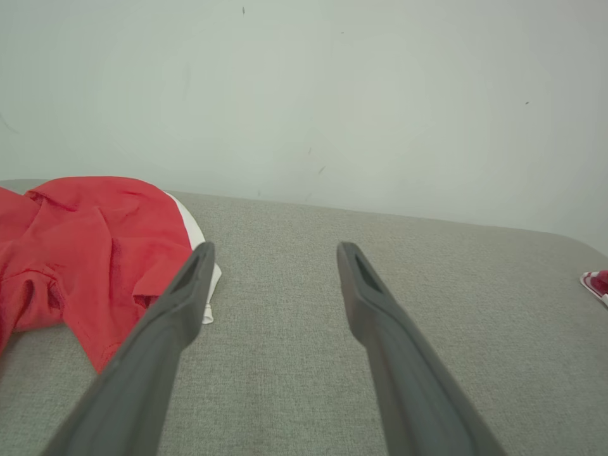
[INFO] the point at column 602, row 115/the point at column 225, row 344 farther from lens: The point at column 602, row 115.
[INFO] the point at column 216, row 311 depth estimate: 0.253 meters.
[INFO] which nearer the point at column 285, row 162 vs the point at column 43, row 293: The point at column 43, row 293.
